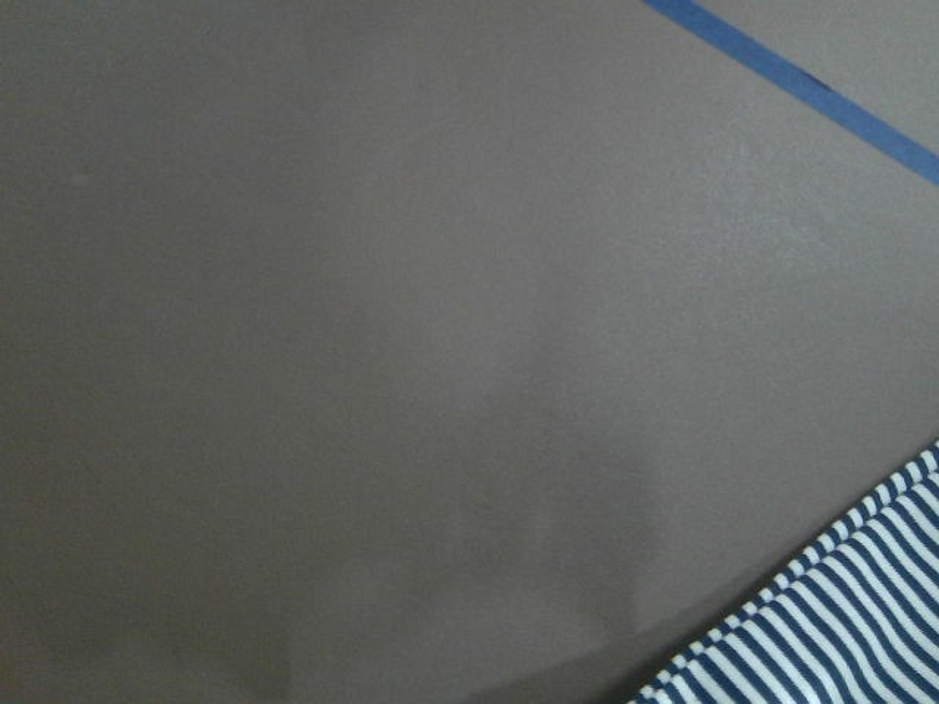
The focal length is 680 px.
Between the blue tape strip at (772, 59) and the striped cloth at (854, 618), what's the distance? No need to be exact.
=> 168 millimetres
